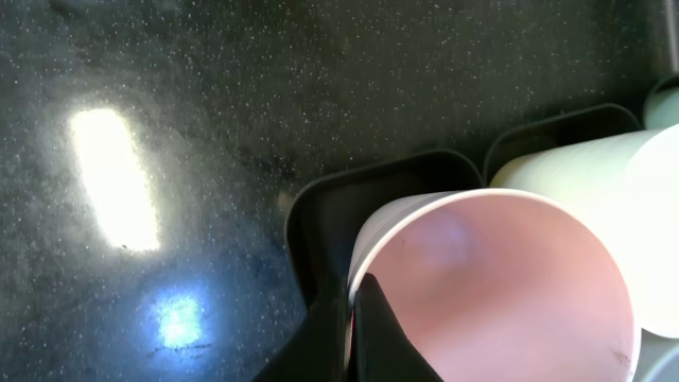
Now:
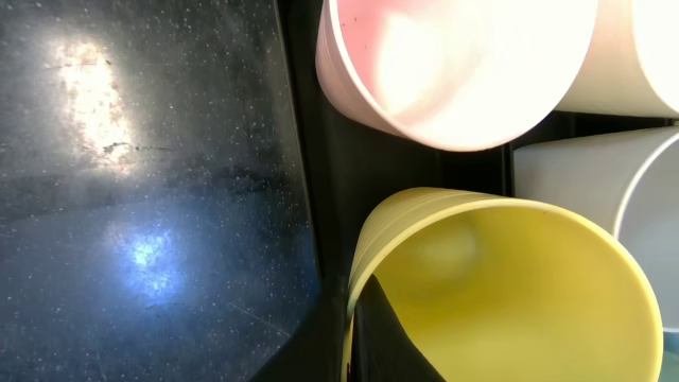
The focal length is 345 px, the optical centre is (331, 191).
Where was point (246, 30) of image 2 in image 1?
[260, 236]
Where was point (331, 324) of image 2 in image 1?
on the gripper
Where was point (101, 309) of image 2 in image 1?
out of view
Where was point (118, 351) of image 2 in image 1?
out of view
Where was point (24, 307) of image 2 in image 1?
out of view
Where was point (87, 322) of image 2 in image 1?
out of view
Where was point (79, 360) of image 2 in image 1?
out of view
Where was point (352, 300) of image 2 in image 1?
on the gripper
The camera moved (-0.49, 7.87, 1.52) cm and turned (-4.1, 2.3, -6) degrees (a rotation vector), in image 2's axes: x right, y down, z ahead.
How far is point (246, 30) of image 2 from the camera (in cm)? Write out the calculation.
In image 1: (260, 236)
Lens distortion: small
Without the rotation = (260, 236) rotated by (4.1, -2.3, 6) degrees = (243, 203)
Parallax in y = 203 - 30 = 173 px
Pixels from centre = 203 - 191 = 12 px
Depth = (focal length × move down - pixels from centre × move ahead) / parallax = (345 × 7.87 - 12 × 1.52) / 173 = (2715.15 - 18.24) / 173 = 2696.91 / 173 = 15.6 cm
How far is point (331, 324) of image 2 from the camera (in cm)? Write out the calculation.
In image 1: it moves with the camera, so can't triangulate
Depth by eye ≈ 7.4 cm
